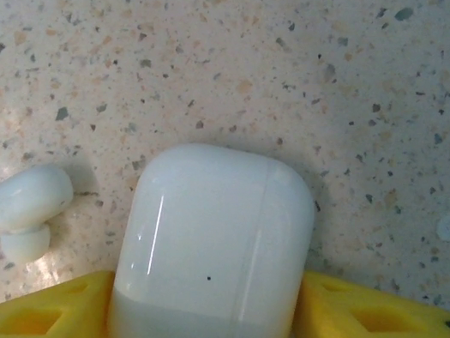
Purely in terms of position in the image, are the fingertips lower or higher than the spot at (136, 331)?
higher
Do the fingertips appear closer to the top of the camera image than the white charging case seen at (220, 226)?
no
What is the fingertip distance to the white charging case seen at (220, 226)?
2.6 centimeters
